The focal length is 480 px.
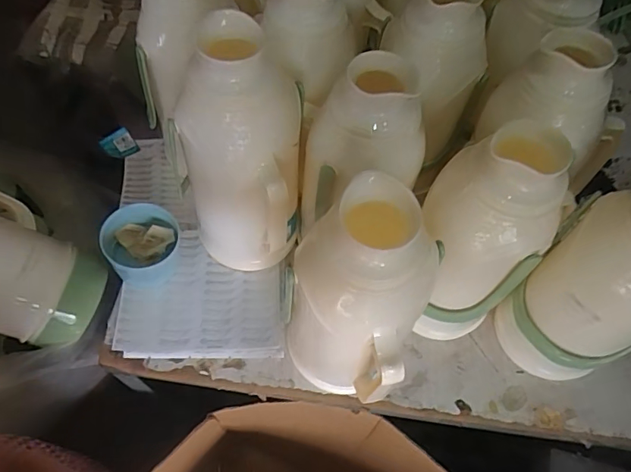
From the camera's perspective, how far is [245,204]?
2.108 ft

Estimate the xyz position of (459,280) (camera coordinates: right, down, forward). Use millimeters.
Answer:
(178, 56, 596)

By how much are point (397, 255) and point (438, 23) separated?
0.333 m

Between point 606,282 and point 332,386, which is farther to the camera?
point 332,386

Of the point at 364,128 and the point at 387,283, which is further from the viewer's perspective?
the point at 364,128

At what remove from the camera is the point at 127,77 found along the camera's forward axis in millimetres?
1354

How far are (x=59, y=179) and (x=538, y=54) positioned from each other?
883 mm

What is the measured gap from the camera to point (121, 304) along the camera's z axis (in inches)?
27.62

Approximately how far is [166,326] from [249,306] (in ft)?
0.403

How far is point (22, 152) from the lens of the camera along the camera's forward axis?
3.218 ft

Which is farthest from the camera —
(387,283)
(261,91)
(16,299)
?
(16,299)

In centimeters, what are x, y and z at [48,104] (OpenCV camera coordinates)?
(-84.1, -41.3, 151.7)

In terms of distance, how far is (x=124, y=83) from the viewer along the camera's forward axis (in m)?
1.369

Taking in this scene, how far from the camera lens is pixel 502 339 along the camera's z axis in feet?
2.331

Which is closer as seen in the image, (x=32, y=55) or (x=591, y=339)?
(x=591, y=339)

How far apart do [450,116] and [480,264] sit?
0.234m

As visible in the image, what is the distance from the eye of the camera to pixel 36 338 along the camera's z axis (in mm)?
663

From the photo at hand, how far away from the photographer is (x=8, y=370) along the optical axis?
26.05 inches

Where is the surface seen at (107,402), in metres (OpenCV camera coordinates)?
(-0.404, 0.324, 0.912)

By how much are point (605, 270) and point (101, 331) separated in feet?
2.226

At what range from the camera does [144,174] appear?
35.24 inches

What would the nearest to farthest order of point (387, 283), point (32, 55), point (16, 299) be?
point (387, 283) → point (16, 299) → point (32, 55)

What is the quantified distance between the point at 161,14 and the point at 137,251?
33.4 cm
